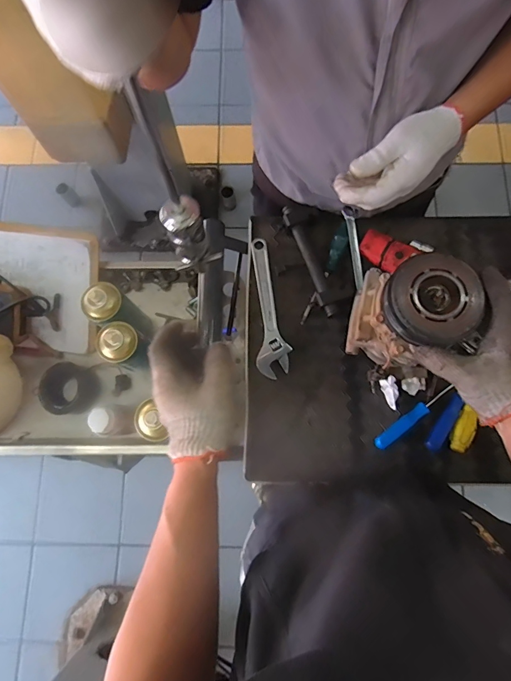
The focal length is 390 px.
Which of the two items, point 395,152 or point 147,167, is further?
point 147,167

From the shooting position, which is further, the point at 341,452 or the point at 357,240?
the point at 357,240

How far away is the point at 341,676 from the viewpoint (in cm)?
17.2

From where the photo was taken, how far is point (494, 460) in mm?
603

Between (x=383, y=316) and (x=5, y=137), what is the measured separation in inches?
75.36

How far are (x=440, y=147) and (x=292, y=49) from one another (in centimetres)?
20.8

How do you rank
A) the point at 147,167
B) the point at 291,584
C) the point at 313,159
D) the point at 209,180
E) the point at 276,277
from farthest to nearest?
the point at 209,180
the point at 147,167
the point at 276,277
the point at 313,159
the point at 291,584

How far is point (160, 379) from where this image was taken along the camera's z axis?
1.414 ft

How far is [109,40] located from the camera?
26.7 centimetres

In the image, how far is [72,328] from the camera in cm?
73.9

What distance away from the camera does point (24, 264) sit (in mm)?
721

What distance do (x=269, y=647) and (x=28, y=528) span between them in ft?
4.56

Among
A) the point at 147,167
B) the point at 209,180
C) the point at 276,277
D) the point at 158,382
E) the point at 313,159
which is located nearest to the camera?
the point at 158,382

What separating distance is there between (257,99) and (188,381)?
1.418 ft

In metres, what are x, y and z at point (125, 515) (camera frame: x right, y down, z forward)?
(-0.442, 0.597, 1.326)

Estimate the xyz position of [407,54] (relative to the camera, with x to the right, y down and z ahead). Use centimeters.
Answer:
(16.6, -31.0, 42.4)

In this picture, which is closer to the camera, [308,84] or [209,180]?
[308,84]

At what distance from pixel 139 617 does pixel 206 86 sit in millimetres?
1919

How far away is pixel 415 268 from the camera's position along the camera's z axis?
0.47 meters

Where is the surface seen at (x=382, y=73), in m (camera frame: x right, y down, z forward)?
(0.143, -0.299, 0.437)

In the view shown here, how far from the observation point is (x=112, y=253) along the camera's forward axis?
155.3 cm

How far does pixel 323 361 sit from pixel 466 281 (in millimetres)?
252

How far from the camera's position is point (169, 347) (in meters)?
0.44
